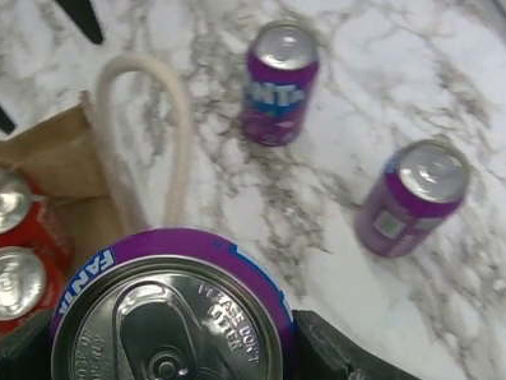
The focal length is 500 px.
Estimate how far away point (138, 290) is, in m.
0.117
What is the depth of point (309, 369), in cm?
11.9
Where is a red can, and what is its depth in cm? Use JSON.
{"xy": [7, 209], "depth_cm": 37.2}
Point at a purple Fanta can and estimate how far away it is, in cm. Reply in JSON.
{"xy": [283, 54], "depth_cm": 41.5}
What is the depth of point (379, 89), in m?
0.537
